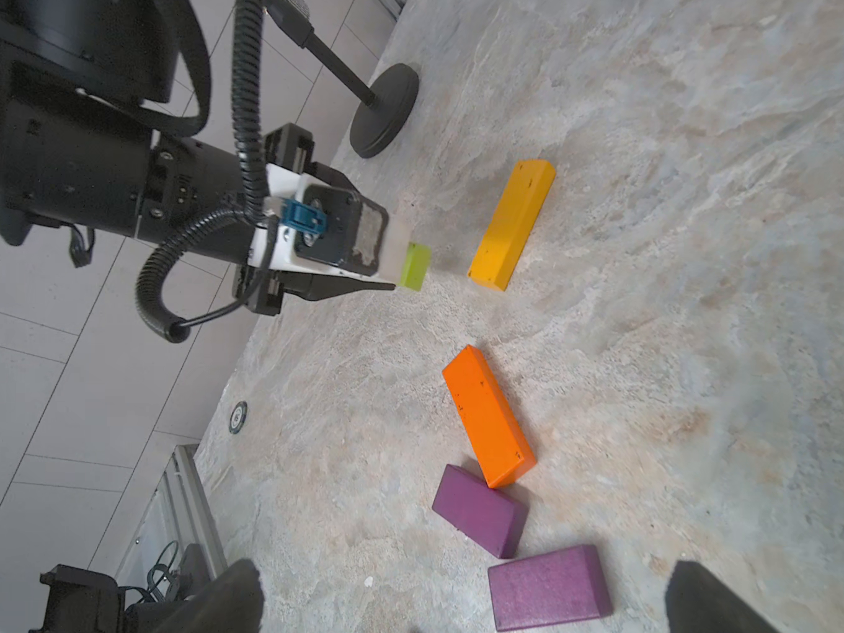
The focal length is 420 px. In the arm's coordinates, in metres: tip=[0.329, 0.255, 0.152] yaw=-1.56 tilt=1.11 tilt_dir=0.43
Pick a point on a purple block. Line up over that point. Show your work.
Purple block: at (546, 590)
Where the gripper would land: (661, 581)
Offset right in the image ≈ -0.053 m
Offset up in the image ≈ -0.003 m
Image right, in the arm's axes = (cos(yaw), sin(yaw)) = (cos(-1.56), sin(-1.56)) = (0.011, -1.000)
Image up, in the arm's axes = (-sin(yaw), cos(yaw)) = (1.000, 0.011)
Move = offset right × image right + offset up × image up = -0.053 × (0.011, -1.000) + (-0.003) × (1.000, 0.011) = (-0.004, 0.053) m
New position = tip + move = (0.329, 0.255) + (-0.004, 0.053) = (0.325, 0.308) m
Distance to move = √((-0.004)² + 0.053²) = 0.053 m
Lined up before moving (within 0.02 m)? 0.053 ≥ 0.02, so no
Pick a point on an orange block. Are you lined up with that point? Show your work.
Orange block: at (492, 428)
Where the gripper would land: (661, 581)
Offset right in the image ≈ -0.080 m
Offset up in the image ≈ 0.078 m
Image right, in the arm's axes = (cos(yaw), sin(yaw)) = (cos(-1.56), sin(-1.56)) = (0.011, -1.000)
Image up, in the arm's axes = (-sin(yaw), cos(yaw)) = (1.000, 0.011)
Move = offset right × image right + offset up × image up = -0.080 × (0.011, -1.000) + 0.078 × (1.000, 0.011) = (0.077, 0.081) m
New position = tip + move = (0.329, 0.255) + (0.077, 0.081) = (0.406, 0.336) m
Distance to move = √(0.077² + 0.081²) = 0.112 m
Lined up (within 0.02 m)? 0.112 ≥ 0.02, so no
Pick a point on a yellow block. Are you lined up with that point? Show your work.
Yellow block: at (533, 174)
Where the gripper would land: (661, 581)
Offset right in the image ≈ -0.031 m
Offset up in the image ≈ 0.245 m
Image right, in the arm's axes = (cos(yaw), sin(yaw)) = (cos(-1.56), sin(-1.56)) = (0.011, -1.000)
Image up, in the arm's axes = (-sin(yaw), cos(yaw)) = (1.000, 0.011)
Move = offset right × image right + offset up × image up = -0.031 × (0.011, -1.000) + 0.245 × (1.000, 0.011) = (0.245, 0.034) m
New position = tip + move = (0.329, 0.255) + (0.245, 0.034) = (0.574, 0.289) m
Distance to move = √(0.245² + 0.034²) = 0.247 m
Lined up (within 0.02 m)? 0.247 ≥ 0.02, so no
